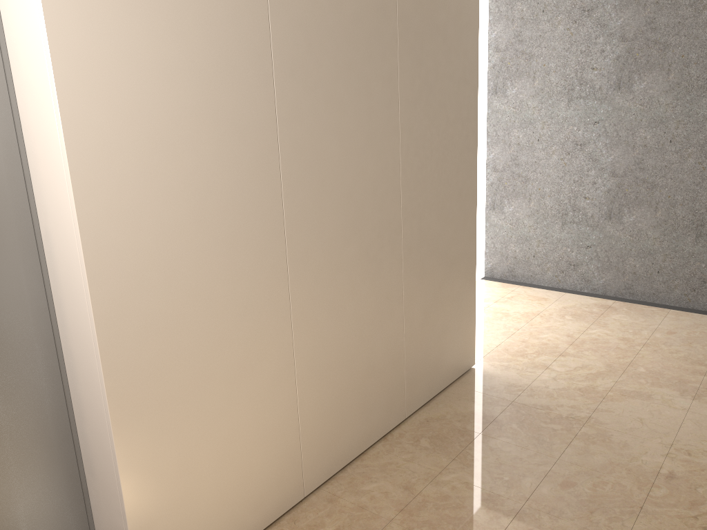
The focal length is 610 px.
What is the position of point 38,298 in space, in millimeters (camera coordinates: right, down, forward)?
(-944, 100, 1833)

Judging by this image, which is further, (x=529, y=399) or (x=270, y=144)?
(x=529, y=399)

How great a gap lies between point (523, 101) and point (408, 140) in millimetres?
2579

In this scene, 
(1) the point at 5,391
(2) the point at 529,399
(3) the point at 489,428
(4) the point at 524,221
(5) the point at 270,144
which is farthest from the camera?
(4) the point at 524,221

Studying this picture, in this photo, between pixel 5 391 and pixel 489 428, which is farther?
pixel 489 428

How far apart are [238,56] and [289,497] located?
1.75 metres

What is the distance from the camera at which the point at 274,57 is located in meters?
2.17

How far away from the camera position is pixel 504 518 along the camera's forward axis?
2479 mm

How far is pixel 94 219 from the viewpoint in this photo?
5.62 ft

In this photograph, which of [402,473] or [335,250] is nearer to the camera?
[335,250]

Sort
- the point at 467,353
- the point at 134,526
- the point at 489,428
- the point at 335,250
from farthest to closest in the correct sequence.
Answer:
the point at 467,353
the point at 489,428
the point at 335,250
the point at 134,526

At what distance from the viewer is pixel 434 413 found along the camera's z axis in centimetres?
331

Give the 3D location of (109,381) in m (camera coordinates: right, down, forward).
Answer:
(-0.73, 0.35, 1.82)

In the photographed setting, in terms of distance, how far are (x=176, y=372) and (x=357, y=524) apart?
1.03 meters

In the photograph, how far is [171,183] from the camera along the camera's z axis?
74.8 inches

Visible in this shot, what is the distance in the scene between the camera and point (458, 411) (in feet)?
10.9

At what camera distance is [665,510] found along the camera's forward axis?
8.16ft

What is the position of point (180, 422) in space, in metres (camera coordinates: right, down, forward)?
(-0.58, 0.53, 2.05)

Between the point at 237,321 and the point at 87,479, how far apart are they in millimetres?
713

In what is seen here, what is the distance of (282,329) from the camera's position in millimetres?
2389

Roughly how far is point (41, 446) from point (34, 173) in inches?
32.9

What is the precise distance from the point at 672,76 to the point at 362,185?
9.82ft

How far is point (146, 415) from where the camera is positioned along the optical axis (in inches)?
76.3
